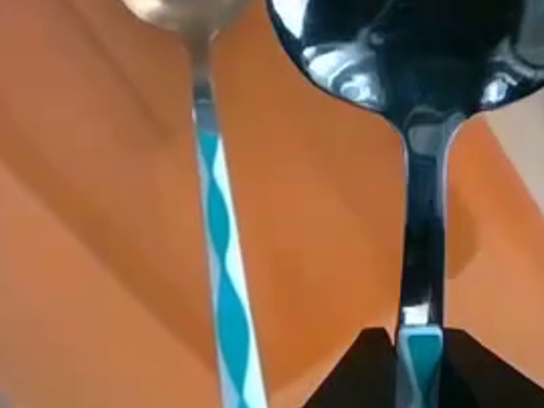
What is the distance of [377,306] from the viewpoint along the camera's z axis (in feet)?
0.747

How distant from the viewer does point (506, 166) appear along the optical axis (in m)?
0.211

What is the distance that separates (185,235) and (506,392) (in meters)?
0.153

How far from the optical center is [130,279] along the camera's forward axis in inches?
8.80

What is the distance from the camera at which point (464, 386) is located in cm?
8.1

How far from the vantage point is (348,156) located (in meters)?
0.211

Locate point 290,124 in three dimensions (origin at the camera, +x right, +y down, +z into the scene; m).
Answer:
(0.007, -0.024, 0.207)

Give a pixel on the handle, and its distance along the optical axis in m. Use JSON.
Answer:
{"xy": [415, 342], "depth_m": 0.092}

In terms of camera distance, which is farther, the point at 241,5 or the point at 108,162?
the point at 108,162

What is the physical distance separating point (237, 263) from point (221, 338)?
0.80 inches

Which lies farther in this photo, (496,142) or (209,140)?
(496,142)

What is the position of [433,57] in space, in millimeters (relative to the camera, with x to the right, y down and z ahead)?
(21, -19, 84)

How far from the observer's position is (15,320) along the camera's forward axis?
0.747ft

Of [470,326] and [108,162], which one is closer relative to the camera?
[108,162]

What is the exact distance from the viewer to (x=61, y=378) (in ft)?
0.774

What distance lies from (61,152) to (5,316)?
0.198 ft

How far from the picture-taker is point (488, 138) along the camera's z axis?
0.681 ft
